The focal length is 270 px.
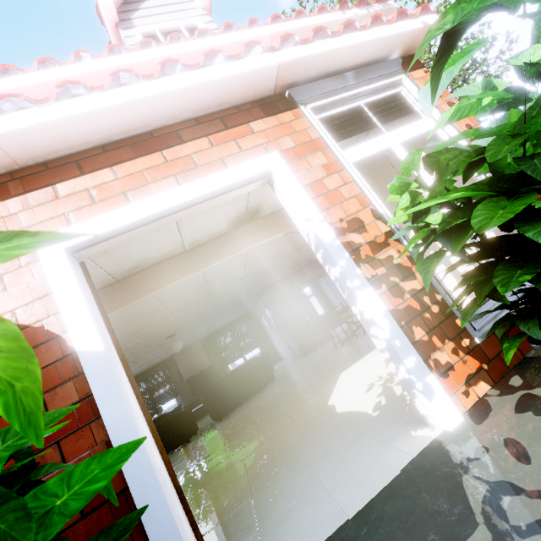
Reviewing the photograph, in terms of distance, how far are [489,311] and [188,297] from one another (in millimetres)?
5616

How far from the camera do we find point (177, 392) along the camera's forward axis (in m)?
12.0

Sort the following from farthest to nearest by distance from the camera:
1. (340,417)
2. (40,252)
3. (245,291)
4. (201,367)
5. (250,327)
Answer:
(250,327) → (201,367) → (245,291) → (340,417) → (40,252)

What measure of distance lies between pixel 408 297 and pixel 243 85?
2074 mm

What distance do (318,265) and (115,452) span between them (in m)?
10.3

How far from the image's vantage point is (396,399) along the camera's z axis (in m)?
2.41

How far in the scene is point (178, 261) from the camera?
394 cm

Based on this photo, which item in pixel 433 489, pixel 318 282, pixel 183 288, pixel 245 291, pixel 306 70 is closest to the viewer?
pixel 433 489

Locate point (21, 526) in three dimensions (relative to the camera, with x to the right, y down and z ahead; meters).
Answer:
(-0.47, 0.48, 0.51)

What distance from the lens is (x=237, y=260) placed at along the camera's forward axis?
578 cm

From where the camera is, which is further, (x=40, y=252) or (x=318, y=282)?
(x=318, y=282)

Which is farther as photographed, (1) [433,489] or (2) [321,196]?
(2) [321,196]

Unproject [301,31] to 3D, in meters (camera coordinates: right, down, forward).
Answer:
(0.61, -4.72, 5.35)

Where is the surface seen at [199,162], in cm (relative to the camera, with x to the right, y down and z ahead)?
(-54, -82, 206)

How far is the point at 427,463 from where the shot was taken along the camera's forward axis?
4.88ft

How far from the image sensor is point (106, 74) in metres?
4.25

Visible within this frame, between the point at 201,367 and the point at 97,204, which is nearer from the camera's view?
the point at 97,204

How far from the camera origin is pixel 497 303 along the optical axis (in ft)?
6.71

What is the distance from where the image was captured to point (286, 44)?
2.36 metres

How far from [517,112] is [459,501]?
1.88 m

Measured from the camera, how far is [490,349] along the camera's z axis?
1.89 metres

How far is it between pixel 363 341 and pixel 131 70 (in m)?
5.77

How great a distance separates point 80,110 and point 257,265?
5.28 meters
